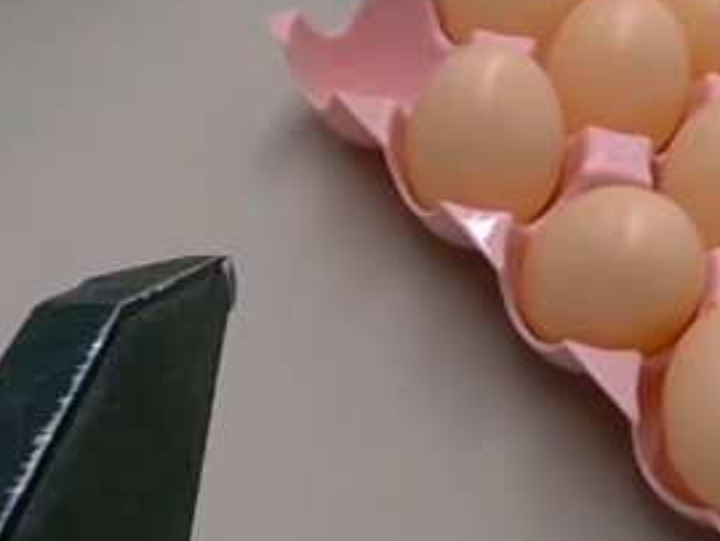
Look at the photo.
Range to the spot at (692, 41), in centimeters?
The spot at (692, 41) sits about 28.3 centimeters away.
